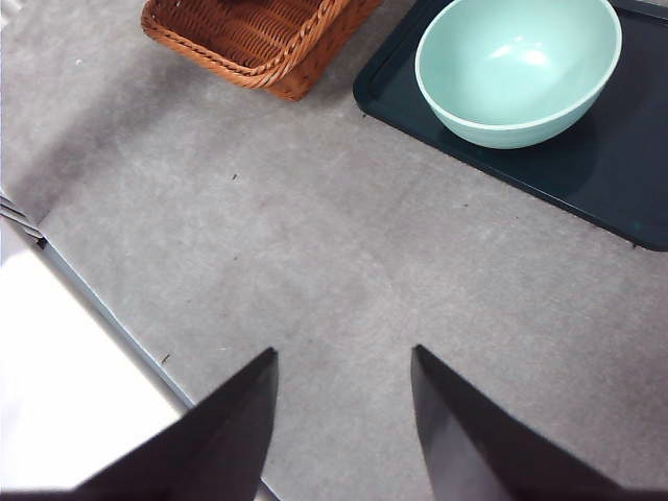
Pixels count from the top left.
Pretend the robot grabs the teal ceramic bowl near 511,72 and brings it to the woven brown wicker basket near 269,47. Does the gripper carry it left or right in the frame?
left
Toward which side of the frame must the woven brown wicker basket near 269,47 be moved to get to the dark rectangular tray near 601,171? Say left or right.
right
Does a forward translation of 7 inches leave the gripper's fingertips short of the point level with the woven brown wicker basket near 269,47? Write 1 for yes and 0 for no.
1
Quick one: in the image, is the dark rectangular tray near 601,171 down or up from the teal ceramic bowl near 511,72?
down
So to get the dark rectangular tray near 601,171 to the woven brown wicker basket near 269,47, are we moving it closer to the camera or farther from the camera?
farther
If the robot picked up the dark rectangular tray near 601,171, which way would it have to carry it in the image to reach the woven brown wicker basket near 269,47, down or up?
up
